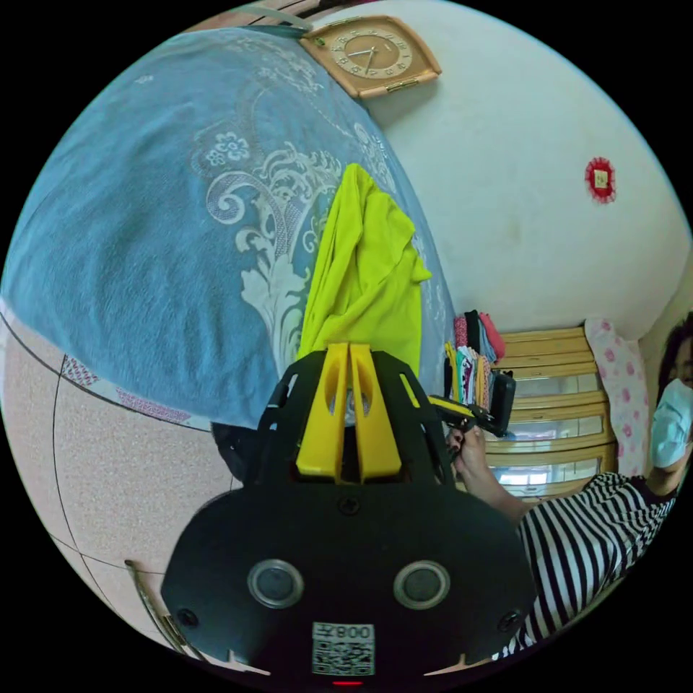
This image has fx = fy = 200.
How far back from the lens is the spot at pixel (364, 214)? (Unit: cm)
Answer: 26.2 cm.
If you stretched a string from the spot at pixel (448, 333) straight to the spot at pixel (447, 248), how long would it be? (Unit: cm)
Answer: 52.6 cm.
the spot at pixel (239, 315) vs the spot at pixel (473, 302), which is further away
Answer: The spot at pixel (473, 302).
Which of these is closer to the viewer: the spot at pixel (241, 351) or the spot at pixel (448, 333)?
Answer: The spot at pixel (241, 351).
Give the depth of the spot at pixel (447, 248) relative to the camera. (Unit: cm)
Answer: 105.6 cm.
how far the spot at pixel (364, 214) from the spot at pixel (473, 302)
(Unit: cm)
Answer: 156.0 cm.
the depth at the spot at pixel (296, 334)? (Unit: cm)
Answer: 17.4 cm.
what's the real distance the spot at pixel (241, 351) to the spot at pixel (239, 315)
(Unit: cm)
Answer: 2.6 cm.
